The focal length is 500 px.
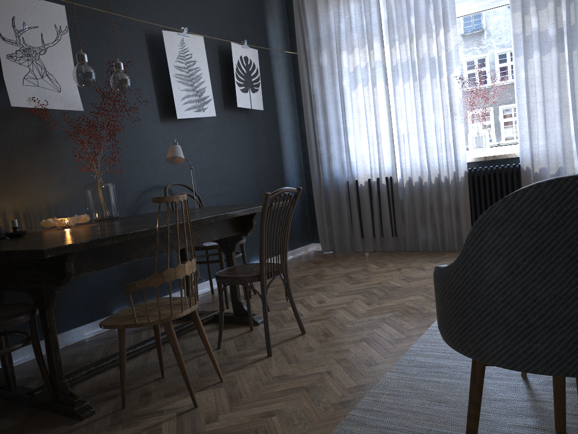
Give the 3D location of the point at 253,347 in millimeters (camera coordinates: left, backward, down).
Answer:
(186, -2639, 644)

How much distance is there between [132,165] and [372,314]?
1977 millimetres

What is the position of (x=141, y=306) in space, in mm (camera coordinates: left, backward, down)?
(651, -2214, 360)

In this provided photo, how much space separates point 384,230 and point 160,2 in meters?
2.84

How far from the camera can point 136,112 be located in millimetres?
3633

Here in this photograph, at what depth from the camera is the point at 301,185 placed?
18.1 feet

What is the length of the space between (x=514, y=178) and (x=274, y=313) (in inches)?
98.1

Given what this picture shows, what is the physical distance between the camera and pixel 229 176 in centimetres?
449

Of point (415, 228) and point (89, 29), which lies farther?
point (415, 228)

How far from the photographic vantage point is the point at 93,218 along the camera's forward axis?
2995 millimetres

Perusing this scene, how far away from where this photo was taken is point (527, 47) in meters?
4.05

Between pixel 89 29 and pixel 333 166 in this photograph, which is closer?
pixel 89 29

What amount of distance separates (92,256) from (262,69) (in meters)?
3.38

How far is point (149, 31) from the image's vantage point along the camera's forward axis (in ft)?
12.4

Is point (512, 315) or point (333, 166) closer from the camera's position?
point (512, 315)

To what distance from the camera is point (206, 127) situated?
4.27 m

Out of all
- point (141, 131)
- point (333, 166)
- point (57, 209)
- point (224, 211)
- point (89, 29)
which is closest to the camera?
point (224, 211)

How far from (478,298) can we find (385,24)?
4046 mm

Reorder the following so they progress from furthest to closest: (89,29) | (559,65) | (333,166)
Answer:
(333,166) → (559,65) → (89,29)

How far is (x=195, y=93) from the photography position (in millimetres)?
4026

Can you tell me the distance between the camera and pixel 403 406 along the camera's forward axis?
5.93 ft

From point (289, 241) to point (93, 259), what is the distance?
3269 mm

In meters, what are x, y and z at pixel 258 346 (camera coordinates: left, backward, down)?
(0.16, -2.64, 0.64)
